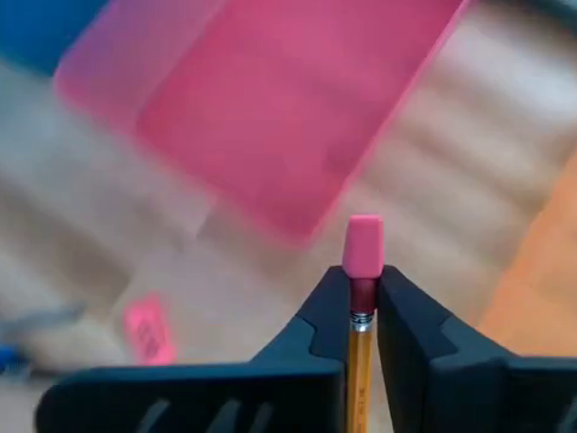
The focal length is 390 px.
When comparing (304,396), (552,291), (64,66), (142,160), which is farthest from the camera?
(64,66)

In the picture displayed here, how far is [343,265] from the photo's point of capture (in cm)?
10.1

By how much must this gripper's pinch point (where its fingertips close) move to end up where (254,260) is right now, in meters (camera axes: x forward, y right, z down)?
(0.167, -0.045, 0.012)

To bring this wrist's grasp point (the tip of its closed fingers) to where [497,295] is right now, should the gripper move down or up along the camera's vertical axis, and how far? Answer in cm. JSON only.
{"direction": "down", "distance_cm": 3.4}

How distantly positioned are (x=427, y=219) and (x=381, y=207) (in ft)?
0.11

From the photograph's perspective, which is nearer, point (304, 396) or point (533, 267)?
point (304, 396)

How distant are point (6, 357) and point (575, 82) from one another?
44.7 cm

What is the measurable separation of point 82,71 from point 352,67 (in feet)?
0.69

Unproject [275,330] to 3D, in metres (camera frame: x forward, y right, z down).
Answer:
(0.263, -0.008, 0.076)

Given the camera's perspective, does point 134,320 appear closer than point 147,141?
Yes

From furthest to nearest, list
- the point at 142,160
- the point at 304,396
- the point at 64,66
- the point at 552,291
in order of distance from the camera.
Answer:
the point at 64,66 → the point at 142,160 → the point at 552,291 → the point at 304,396

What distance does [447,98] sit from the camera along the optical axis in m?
0.28

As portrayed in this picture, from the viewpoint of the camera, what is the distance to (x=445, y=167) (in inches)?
10.61

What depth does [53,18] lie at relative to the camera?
13.08 inches

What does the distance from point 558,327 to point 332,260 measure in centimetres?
15.5

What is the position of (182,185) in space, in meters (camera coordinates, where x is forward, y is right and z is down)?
(0.292, -0.076, -0.022)

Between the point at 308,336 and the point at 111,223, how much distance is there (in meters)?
0.26

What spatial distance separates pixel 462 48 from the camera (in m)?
0.28

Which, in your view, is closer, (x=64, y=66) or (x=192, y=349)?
(x=192, y=349)

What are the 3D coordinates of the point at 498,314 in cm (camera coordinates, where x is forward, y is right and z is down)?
(24.5, 13.9, 6.5)

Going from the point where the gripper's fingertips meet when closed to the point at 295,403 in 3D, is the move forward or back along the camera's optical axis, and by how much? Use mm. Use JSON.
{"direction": "back", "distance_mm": 72}

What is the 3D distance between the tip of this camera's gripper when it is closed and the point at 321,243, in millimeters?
164

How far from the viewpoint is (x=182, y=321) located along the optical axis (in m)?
0.27

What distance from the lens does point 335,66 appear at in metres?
0.30

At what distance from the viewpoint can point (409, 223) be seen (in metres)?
0.27

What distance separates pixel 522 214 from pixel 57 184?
336 millimetres

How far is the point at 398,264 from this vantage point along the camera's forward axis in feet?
0.86
